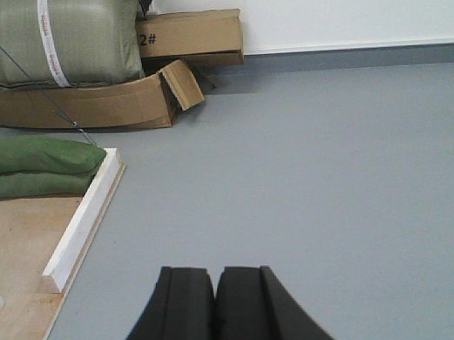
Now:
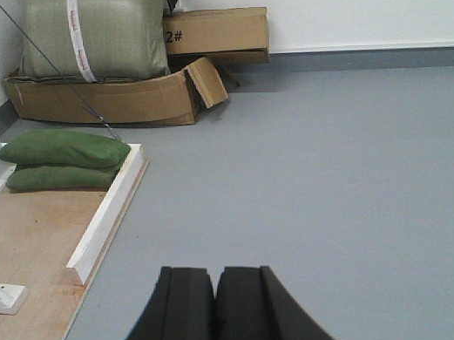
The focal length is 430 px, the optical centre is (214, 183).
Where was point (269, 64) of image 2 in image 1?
[244, 65]
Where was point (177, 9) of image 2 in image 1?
[150, 12]
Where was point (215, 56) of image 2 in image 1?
[190, 58]
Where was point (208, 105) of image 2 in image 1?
[184, 108]
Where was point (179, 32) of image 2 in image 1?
[152, 35]
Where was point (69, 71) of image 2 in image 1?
[41, 77]
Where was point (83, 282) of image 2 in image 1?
[60, 290]
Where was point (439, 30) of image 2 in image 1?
[409, 28]
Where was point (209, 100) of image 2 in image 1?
[185, 103]
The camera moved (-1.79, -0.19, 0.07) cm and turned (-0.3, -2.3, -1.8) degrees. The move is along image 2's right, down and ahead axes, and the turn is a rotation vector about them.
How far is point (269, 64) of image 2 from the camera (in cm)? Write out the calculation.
In image 1: (244, 65)
Lens distortion: small
Corrected for the turn = (244, 65) rotated by (0.3, 2.3, 1.8) degrees = (265, 63)
Shift in x = 265 − 269 = -4 px, too small to triangulate
Depth by eye ≈ 237.9 cm
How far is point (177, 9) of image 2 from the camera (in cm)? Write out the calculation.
In image 1: (150, 12)
Lens distortion: small
Corrected for the turn = (150, 12) rotated by (0.3, 2.3, 1.8) degrees = (173, 9)
Shift in x = 173 − 177 = -4 px, too small to triangulate
Depth by eye ≈ 225.7 cm
